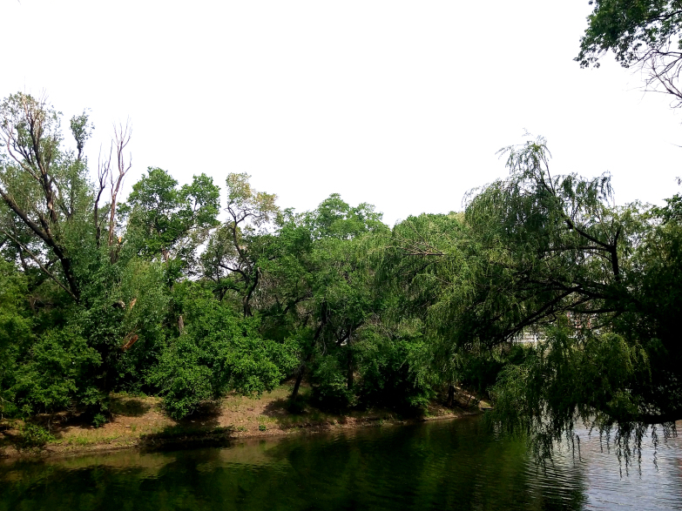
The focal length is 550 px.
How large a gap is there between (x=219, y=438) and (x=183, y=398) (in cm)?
293

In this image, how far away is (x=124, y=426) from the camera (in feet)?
89.3

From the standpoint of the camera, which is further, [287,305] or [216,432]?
[287,305]

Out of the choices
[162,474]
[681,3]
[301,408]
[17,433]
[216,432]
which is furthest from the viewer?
[301,408]

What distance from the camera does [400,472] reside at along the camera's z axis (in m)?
19.6

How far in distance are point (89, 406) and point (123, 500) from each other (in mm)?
12636

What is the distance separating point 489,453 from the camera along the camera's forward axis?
74.9 ft

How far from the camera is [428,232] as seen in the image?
1291cm

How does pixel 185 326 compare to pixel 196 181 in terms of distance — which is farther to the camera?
pixel 196 181

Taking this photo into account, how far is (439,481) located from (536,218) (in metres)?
10.9

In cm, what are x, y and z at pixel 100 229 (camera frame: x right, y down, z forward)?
(-1205, -130, 2793)

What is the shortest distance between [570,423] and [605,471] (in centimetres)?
1060

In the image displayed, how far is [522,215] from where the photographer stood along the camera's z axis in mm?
10514

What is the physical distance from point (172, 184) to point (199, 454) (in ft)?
63.6

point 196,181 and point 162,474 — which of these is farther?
point 196,181

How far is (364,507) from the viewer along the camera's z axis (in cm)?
1482

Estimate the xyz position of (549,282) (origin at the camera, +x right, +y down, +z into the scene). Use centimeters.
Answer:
(397, 52, 1045)

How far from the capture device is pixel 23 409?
2256cm

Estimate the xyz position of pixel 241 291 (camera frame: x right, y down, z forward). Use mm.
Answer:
(-6860, 2485, 38330)

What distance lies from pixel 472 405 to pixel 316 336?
1529cm

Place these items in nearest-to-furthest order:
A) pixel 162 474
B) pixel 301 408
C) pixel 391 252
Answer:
pixel 391 252 → pixel 162 474 → pixel 301 408

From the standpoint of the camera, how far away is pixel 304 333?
116 feet

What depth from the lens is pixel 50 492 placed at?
55.7 feet
